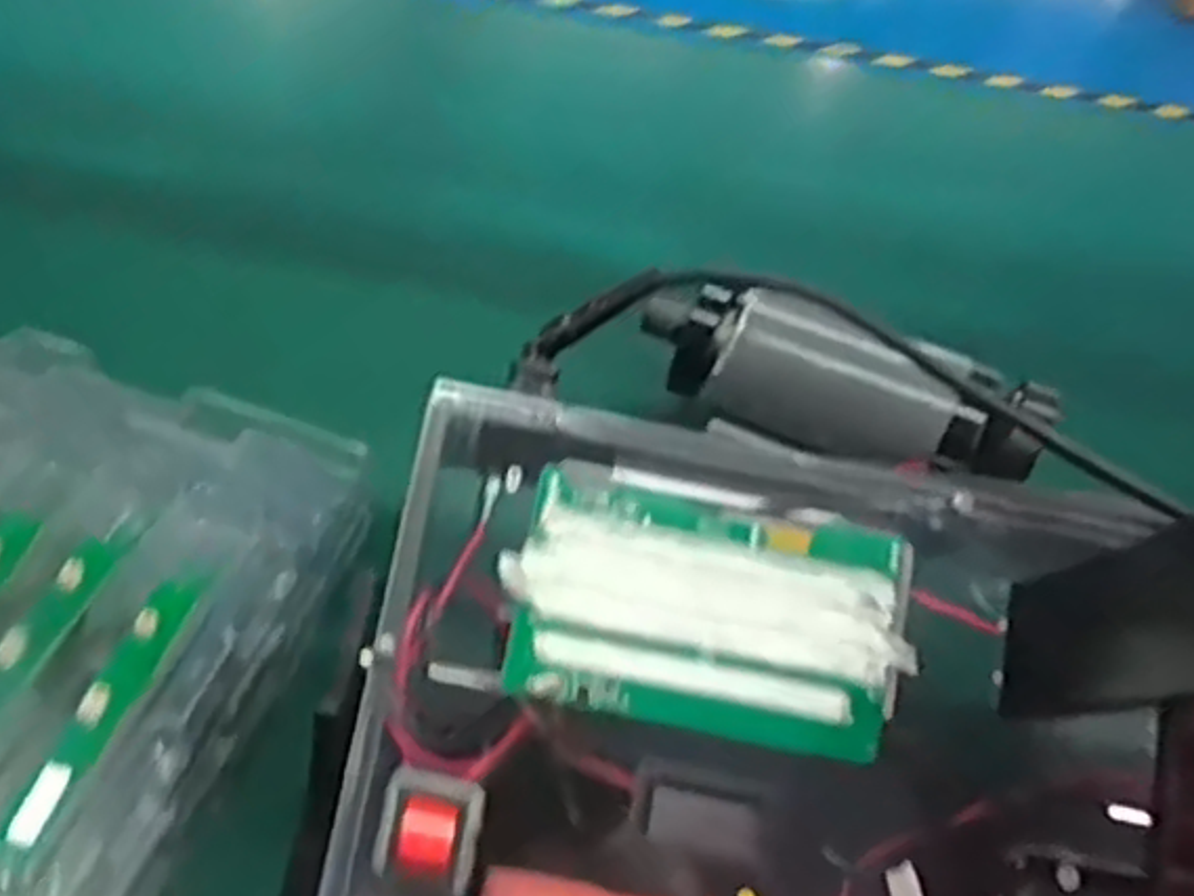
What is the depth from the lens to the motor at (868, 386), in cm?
71.2
